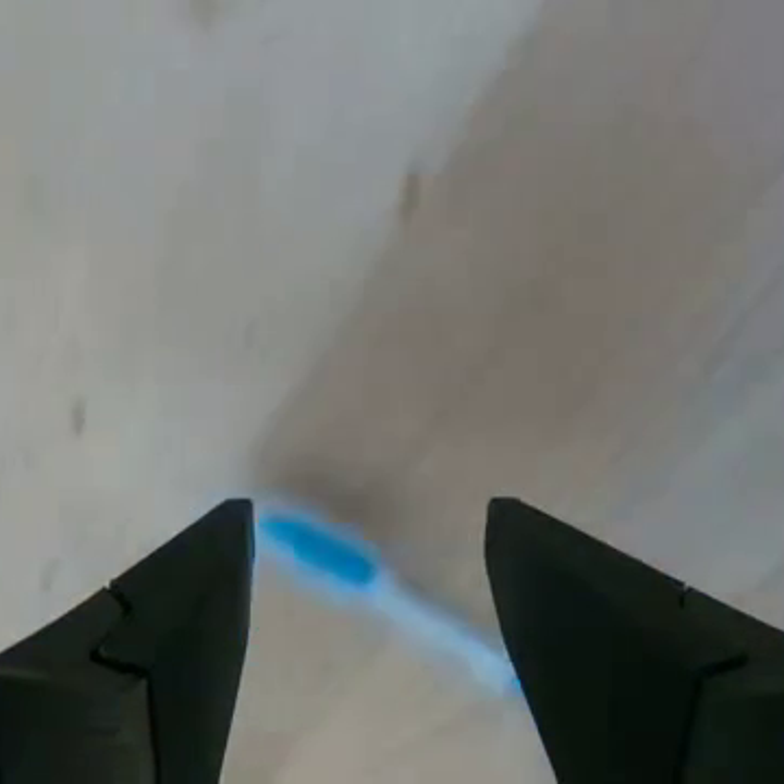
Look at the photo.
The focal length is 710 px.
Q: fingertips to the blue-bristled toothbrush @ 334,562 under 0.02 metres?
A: no
